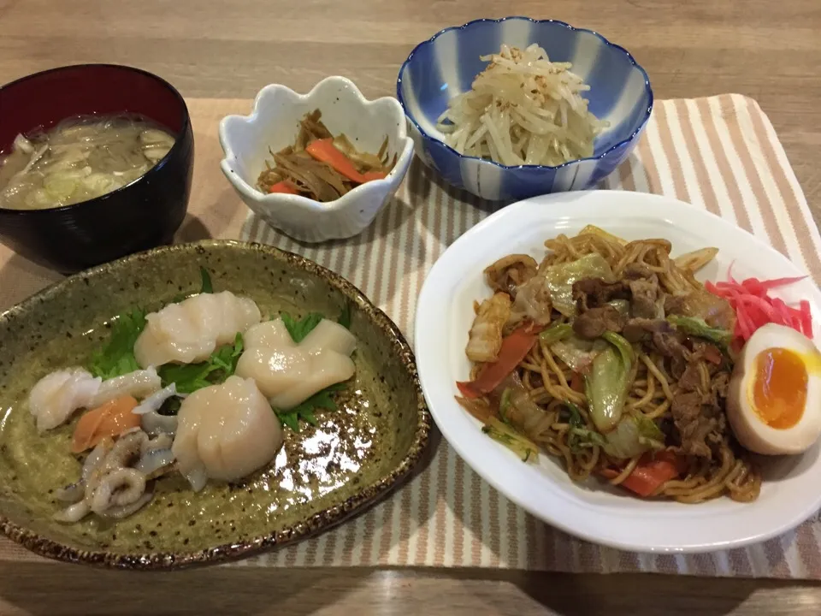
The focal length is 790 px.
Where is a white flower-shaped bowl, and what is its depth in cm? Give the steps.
Position in the image: (283, 133)
Edges: (221, 161), (411, 151)
Size in pixels = sqrt((411 - 221)**2 + (161 - 151)**2) = 190 px
Real size ~ 10.2 cm
Depth = focal length * real size / size in pixels = 790 * 10.2 / 190 = 42.4 cm
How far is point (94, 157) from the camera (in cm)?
40.6
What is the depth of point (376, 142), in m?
0.45
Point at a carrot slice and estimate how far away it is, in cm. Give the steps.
Position in the image: (650, 473)
Edges: (605, 476), (683, 462)
Size in pixels = sqrt((683 - 605)**2 + (476 - 462)**2) = 79 px
Real size ~ 3.3 cm
Depth = focal length * real size / size in pixels = 790 * 3.3 / 79 = 33.0 cm
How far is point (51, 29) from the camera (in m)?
0.60
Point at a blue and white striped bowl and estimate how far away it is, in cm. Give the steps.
Position in the image: (560, 43)
Edges: (398, 97), (650, 109)
Size in pixels = sqrt((650 - 398)**2 + (109 - 97)**2) = 252 px
Real size ~ 14.8 cm
Depth = focal length * real size / size in pixels = 790 * 14.8 / 252 = 46.4 cm
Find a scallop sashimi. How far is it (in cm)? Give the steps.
Position in the image: (193, 328)
Edges: (134, 352), (256, 304)
Size in pixels = sqrt((256 - 134)**2 + (352 - 304)**2) = 131 px
Real size ~ 6.1 cm
Depth = focal length * real size / size in pixels = 790 * 6.1 / 131 = 36.8 cm
